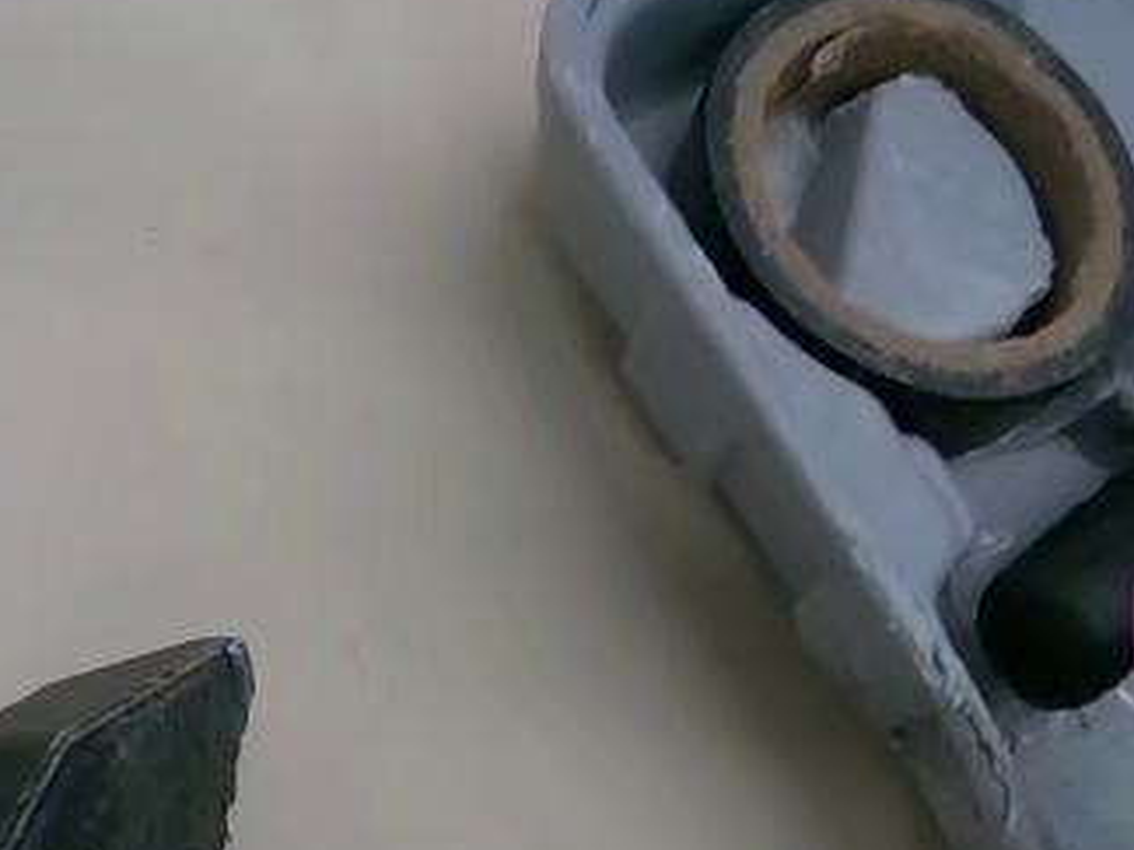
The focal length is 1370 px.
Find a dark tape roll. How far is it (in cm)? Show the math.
Position in the image: (936, 351)
Opposite edges: (755, 19), (1097, 360)
Apparent size = √((1097 - 755)² + (360 - 19)²) = 483 px
Real size ≈ 4.2 cm
Depth = focal length × real size / apparent size = 1370 × 4.2 / 483 = 11.9 cm
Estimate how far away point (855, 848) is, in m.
0.117
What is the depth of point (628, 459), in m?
0.120
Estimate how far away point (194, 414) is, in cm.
11.5
